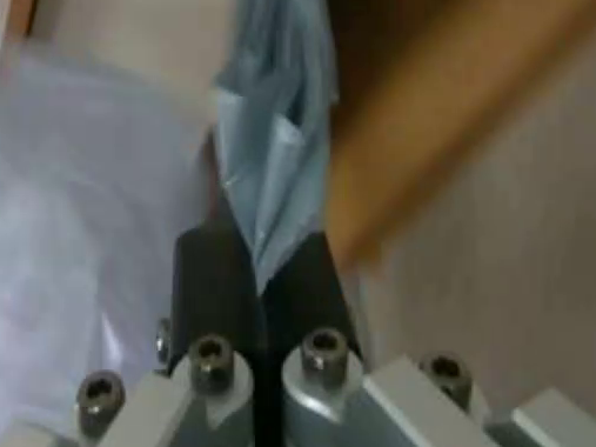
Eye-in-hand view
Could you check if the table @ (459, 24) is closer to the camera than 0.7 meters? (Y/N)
Y.
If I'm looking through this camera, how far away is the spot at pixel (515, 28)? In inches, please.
Depth: 19.5 inches.
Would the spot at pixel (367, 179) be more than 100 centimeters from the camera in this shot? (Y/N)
N.
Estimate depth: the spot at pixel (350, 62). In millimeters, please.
Maybe 643 millimeters.
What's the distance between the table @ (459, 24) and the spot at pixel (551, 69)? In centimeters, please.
Around 8.0 centimeters.
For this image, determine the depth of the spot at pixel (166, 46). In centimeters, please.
The depth is 39.6 centimeters.
